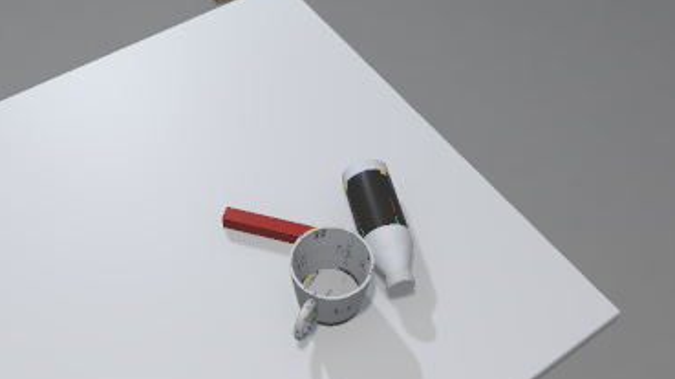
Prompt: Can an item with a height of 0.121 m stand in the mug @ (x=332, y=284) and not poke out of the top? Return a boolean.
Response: false

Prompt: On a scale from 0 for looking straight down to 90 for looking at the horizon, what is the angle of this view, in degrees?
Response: 36

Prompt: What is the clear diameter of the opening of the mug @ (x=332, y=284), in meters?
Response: 0.080

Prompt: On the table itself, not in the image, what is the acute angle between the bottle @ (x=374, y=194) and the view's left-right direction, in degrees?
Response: 76

